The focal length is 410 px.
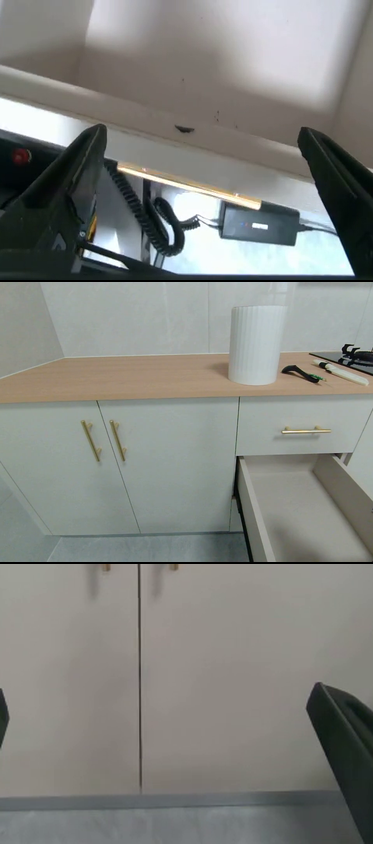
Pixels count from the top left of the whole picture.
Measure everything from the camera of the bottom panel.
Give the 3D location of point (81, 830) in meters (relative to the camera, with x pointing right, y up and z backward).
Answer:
(-0.212, -0.255, -0.779)

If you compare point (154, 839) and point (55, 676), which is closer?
point (55, 676)

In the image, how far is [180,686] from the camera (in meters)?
0.597

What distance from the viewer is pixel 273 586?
1.705ft

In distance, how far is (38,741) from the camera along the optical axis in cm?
62.6

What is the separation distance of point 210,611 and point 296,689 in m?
0.189

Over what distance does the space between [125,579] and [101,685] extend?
15.9 centimetres

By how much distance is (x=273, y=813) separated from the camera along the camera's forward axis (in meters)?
0.851

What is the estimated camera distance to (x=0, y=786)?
0.674m

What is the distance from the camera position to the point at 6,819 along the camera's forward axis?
2.540ft

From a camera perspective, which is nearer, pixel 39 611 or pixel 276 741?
pixel 39 611

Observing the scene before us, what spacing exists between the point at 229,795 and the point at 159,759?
0.726ft

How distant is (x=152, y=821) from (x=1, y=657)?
0.453 metres

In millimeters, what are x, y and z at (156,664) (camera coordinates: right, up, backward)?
(-44, 54, -569)

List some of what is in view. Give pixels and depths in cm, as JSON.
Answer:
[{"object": "doors", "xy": [143, 613], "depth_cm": 51.9}]

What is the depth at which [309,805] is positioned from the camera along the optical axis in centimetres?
87.3

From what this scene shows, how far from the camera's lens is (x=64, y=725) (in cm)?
61.2
